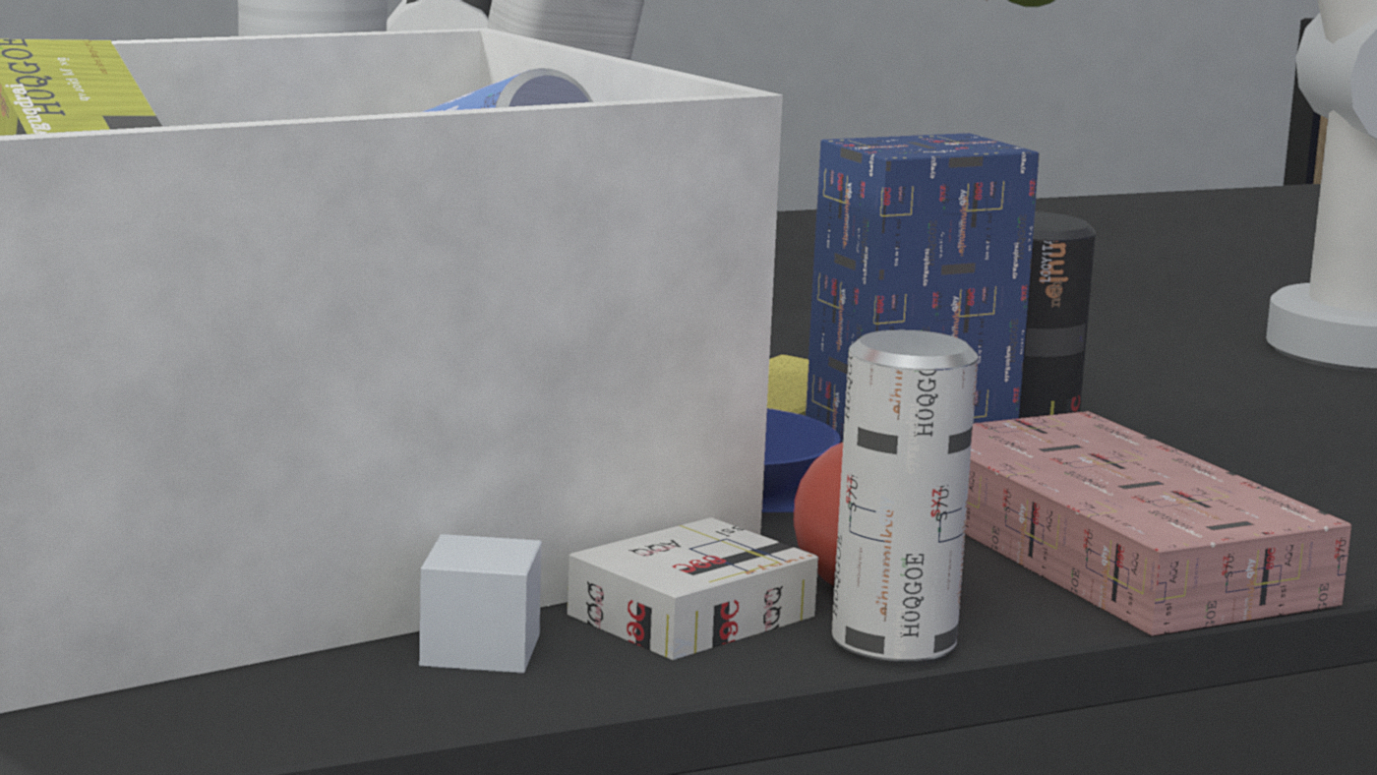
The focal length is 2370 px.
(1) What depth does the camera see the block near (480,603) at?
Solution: 0.961 m
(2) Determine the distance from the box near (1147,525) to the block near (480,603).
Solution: 0.307 m
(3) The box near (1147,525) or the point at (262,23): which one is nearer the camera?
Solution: The box near (1147,525)
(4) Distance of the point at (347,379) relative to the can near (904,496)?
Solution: 0.231 m
